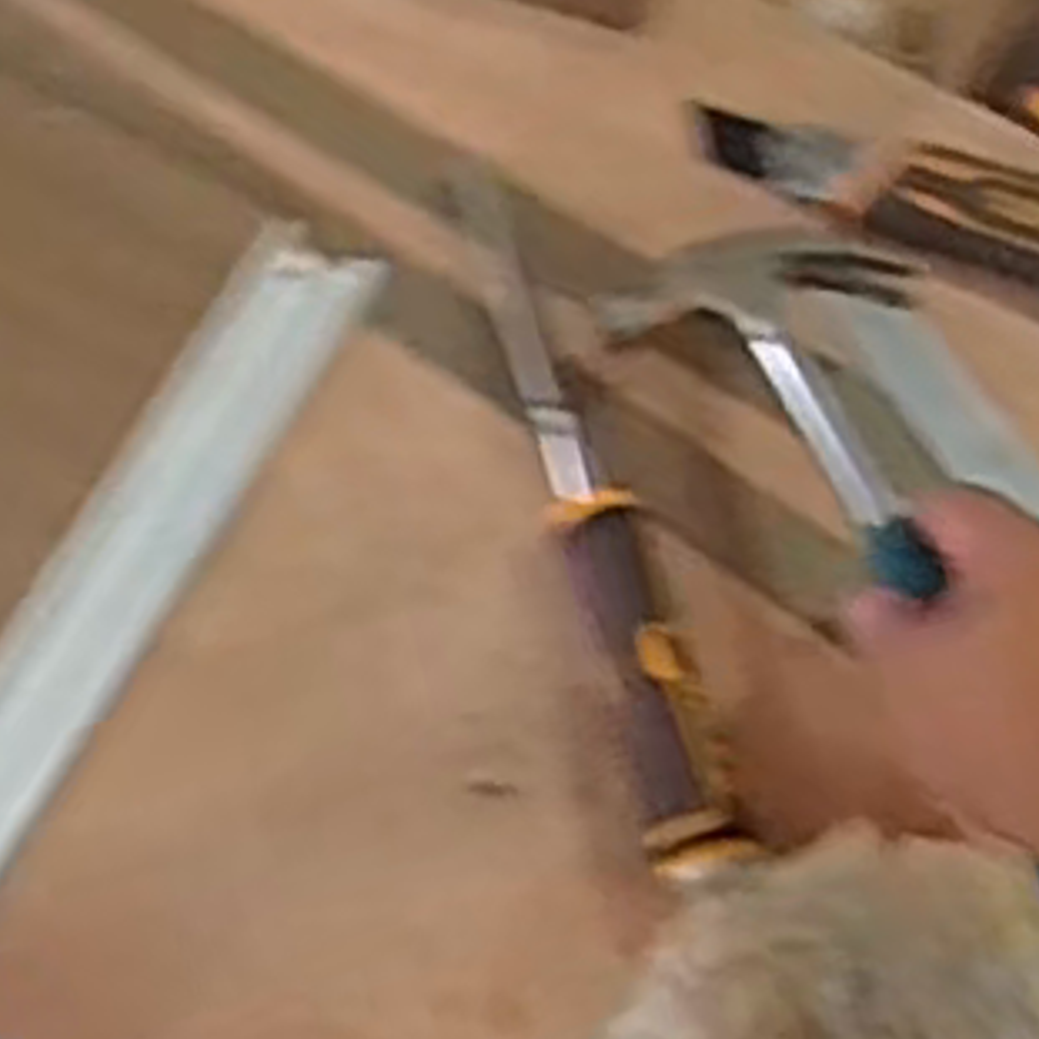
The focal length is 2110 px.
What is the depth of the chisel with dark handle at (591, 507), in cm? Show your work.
Edge pixels: (456, 168), (713, 873)
Physical size ≈ 24.5 cm
Apparent size = √((713 − 456)² + (873 − 168)²) = 750 px
Depth = focal length × physical size ÷ apparent size = 2110 × 24.5 ÷ 750 = 68.9 cm
